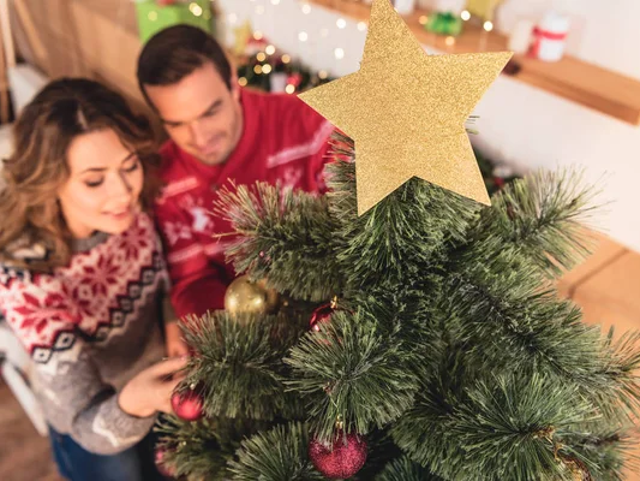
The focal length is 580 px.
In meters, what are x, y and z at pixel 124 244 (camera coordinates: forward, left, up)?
(1.18, 0.40, -0.01)

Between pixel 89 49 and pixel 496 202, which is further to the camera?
pixel 89 49

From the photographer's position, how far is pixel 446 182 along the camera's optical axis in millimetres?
477

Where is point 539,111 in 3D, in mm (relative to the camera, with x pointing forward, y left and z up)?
(1326, -501, 295)

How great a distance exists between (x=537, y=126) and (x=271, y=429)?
103 centimetres

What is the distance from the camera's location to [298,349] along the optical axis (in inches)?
19.6

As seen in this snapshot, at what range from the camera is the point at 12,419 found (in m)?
1.91

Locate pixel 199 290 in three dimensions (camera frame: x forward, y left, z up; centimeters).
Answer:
(119, 25, -10)

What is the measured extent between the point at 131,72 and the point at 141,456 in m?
1.57

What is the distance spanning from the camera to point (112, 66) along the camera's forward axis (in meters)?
2.47

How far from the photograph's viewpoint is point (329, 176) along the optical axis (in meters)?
0.53

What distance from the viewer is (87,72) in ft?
9.06

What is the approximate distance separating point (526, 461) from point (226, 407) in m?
0.28

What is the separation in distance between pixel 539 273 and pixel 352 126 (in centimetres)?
22

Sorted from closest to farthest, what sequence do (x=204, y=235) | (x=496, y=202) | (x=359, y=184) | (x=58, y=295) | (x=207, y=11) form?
(x=359, y=184) → (x=496, y=202) → (x=58, y=295) → (x=204, y=235) → (x=207, y=11)

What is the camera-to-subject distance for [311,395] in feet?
1.87

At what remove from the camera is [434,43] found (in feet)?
4.15

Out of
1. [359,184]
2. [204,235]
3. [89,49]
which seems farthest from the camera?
[89,49]

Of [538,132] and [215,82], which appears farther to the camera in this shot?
[538,132]

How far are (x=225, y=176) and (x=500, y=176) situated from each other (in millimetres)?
634

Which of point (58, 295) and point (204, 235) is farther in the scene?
point (204, 235)

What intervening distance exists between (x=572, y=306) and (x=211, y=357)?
338mm

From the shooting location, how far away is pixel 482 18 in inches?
52.9
